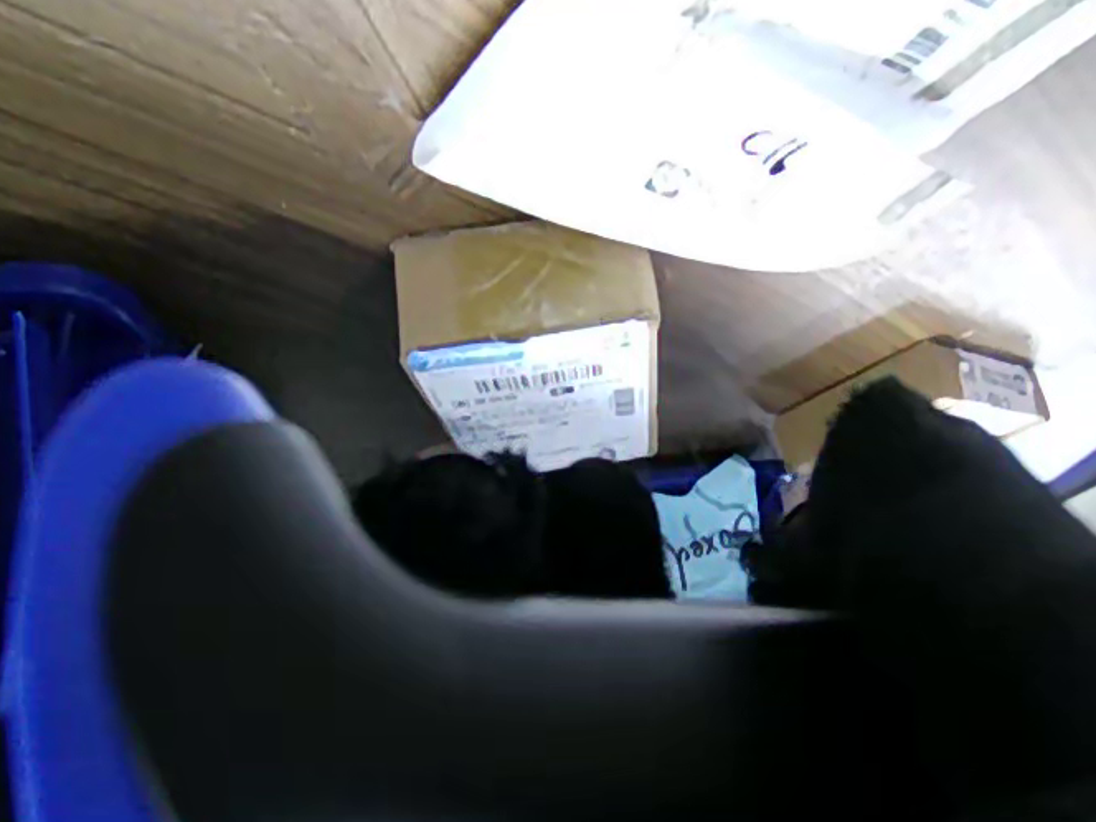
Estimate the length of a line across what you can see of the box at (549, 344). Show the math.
Actual size: about 7.9 cm
Edges: (404, 355), (656, 337)
Size in the image = sqrt((656 - 404)^2 + (355 - 337)^2) = 253 px
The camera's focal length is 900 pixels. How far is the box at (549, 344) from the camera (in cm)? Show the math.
Depth = focal length * actual size / size in the image = 900 * 7.9 / 253 = 28.1 cm
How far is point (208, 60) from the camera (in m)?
0.208
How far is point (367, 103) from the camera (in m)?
0.230
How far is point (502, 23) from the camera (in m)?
0.211
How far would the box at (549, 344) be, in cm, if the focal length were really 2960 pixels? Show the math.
Depth = focal length * actual size / size in the image = 2960 * 7.9 / 253 = 92.4 cm
